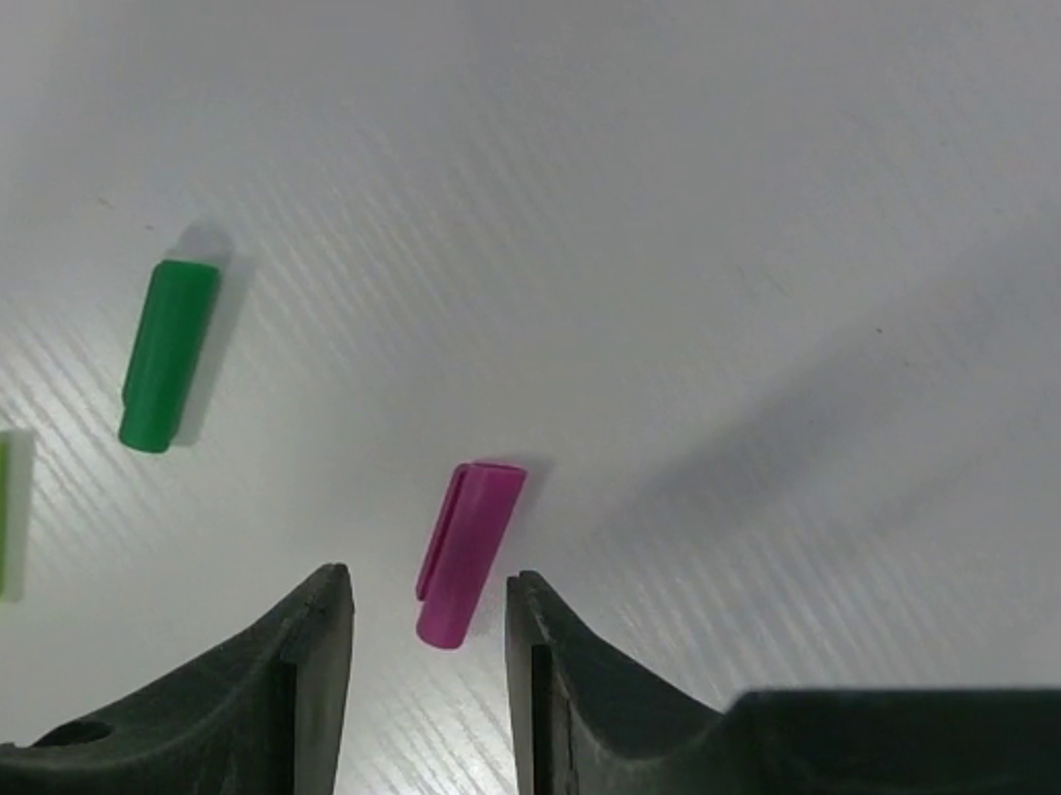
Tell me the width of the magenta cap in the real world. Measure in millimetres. ~14 millimeters
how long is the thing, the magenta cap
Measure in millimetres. ~41 millimeters
